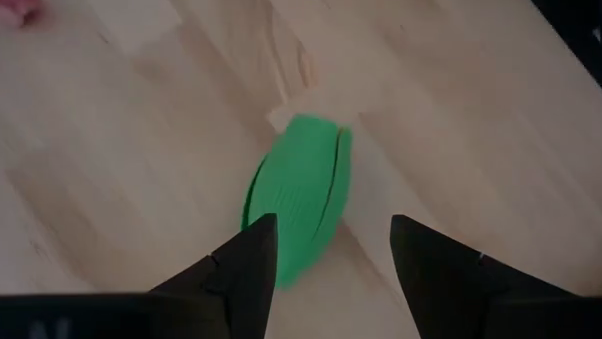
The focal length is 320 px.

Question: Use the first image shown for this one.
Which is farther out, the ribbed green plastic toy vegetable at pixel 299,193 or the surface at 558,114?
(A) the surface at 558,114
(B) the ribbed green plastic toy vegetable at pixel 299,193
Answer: (A) the surface at 558,114

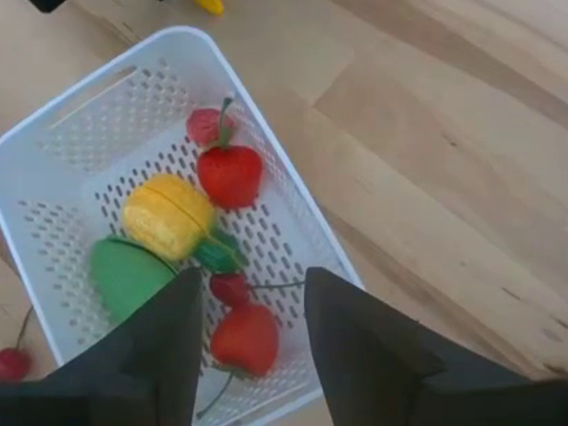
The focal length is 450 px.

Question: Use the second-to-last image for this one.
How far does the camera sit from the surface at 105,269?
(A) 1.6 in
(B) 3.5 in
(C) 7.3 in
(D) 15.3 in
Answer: (C) 7.3 in

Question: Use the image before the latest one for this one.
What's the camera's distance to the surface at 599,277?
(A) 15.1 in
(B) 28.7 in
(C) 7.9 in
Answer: (C) 7.9 in

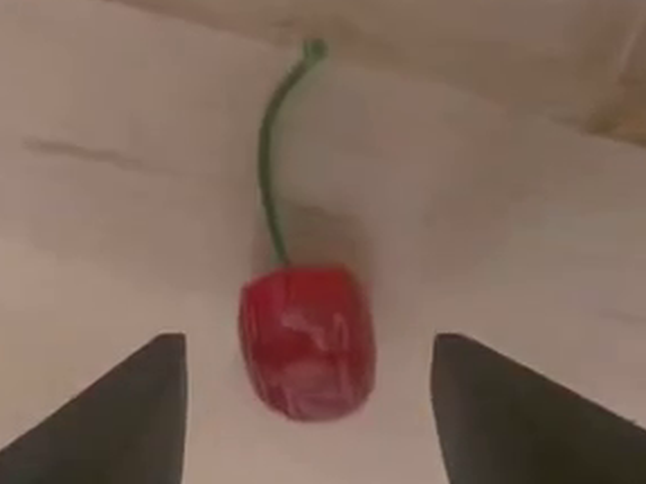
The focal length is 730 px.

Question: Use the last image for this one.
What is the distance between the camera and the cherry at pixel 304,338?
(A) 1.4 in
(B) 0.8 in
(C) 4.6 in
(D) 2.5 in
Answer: (C) 4.6 in

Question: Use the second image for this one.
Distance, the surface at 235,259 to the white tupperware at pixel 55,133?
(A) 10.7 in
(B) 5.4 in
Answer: (B) 5.4 in

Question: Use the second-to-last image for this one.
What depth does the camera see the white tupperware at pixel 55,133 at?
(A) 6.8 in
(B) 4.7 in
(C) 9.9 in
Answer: (C) 9.9 in

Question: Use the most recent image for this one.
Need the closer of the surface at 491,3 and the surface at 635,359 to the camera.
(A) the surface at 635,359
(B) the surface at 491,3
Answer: (B) the surface at 491,3

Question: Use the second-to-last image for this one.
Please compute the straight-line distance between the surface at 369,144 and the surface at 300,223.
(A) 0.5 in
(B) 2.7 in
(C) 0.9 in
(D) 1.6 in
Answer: (B) 2.7 in

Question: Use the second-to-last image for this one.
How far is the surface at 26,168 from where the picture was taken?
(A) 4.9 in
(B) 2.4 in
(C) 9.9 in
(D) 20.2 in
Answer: (C) 9.9 in

